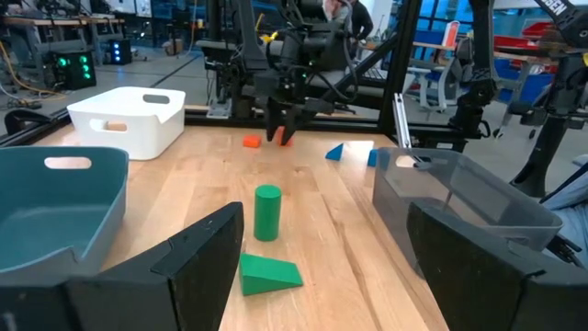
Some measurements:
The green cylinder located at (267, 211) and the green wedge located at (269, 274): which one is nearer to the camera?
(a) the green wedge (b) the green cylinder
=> a
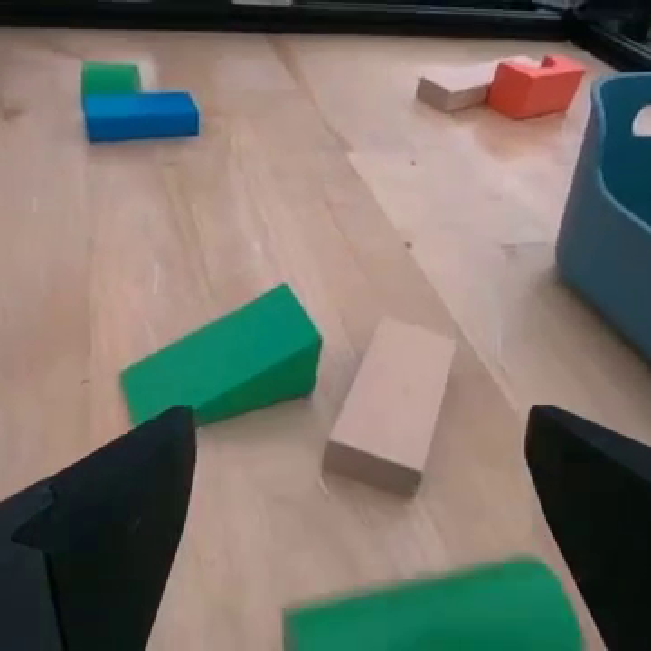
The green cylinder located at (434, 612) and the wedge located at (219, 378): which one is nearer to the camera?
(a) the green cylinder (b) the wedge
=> a
